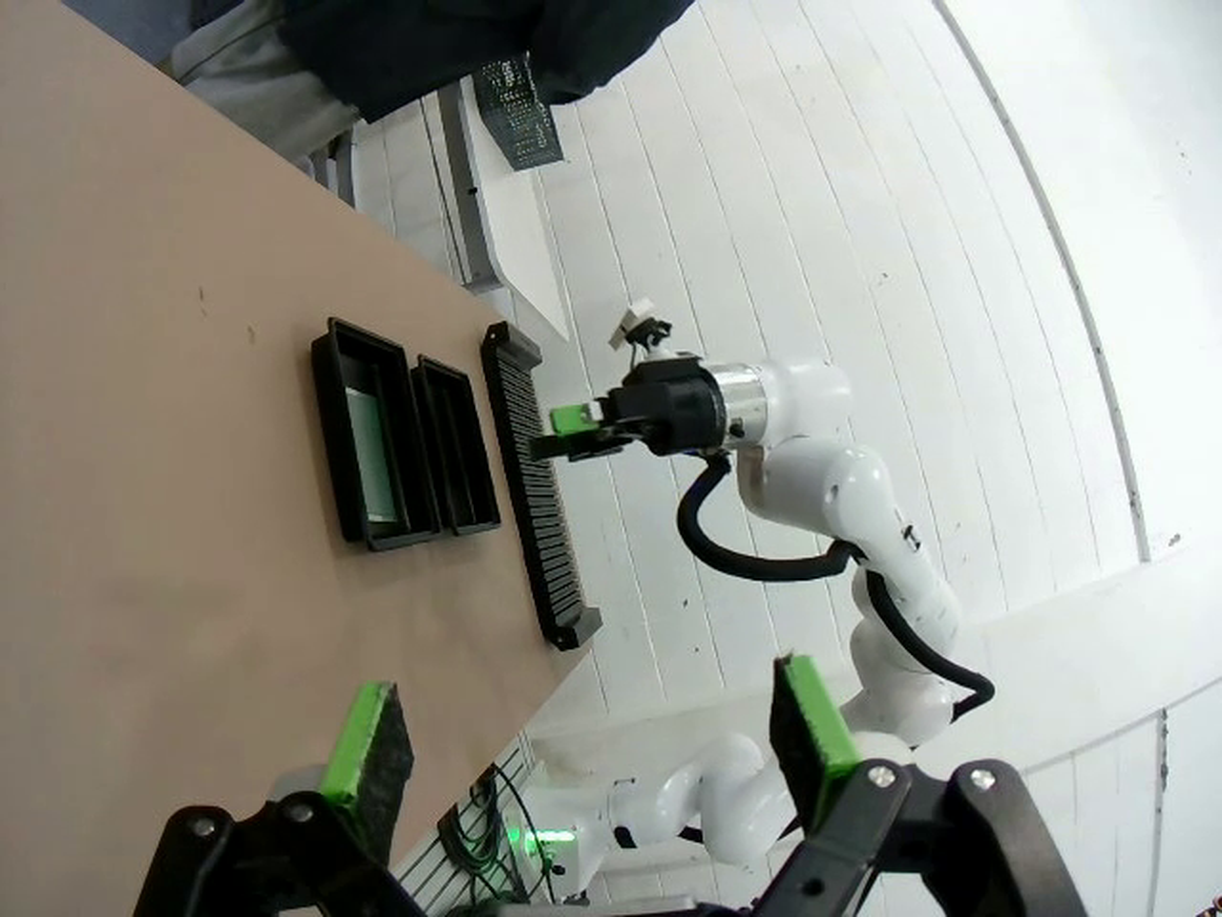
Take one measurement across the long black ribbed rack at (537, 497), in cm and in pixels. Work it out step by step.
Actual size: about 47.4 cm
Edges: (501, 321), (575, 647)
Apparent size = sqrt((575 - 501)^2 + (647 - 321)^2) = 334 px
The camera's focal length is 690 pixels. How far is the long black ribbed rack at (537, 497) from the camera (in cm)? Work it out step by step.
Distance = focal length * actual size / apparent size = 690 * 47.4 / 334 = 97.9 cm
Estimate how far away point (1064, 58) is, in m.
1.90
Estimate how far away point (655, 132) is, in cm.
220.3
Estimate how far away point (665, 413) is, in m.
0.60
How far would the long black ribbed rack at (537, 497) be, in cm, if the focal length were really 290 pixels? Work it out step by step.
Distance = focal length * actual size / apparent size = 290 * 47.4 / 334 = 41.2 cm
